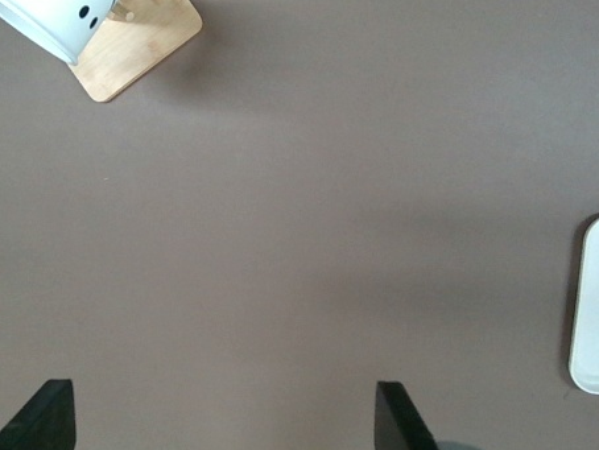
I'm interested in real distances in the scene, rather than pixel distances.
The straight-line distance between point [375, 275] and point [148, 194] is 293 millimeters.
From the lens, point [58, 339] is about 642 millimeters away.
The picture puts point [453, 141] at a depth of 608 millimeters.
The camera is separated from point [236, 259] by 627 millimeters.
